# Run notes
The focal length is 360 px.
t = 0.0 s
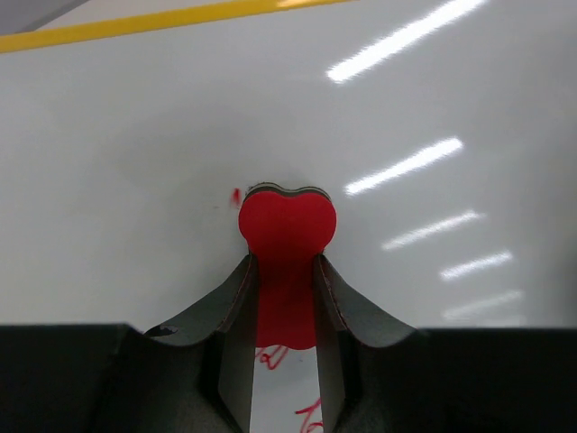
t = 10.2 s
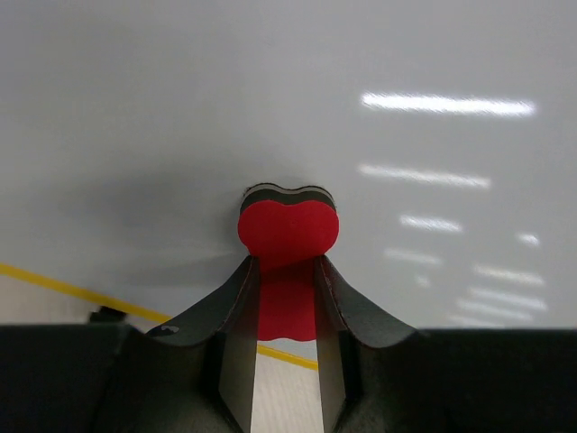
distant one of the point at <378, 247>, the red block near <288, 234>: point at <378, 247>
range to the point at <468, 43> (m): 0.12
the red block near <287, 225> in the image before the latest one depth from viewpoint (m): 0.13
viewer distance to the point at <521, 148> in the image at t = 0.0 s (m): 0.14
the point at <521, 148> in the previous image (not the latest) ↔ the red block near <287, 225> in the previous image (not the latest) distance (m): 0.10
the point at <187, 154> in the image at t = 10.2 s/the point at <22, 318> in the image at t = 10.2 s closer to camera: point at <187, 154> in the image at t = 10.2 s
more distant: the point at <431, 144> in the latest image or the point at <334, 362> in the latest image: point at <431, 144> in the latest image
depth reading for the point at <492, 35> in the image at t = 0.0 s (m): 0.13
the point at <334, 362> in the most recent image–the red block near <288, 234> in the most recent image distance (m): 0.06
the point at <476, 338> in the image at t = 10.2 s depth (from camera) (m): 0.03
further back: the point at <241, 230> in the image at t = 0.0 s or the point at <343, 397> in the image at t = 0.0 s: point at <241, 230> in the image at t = 0.0 s
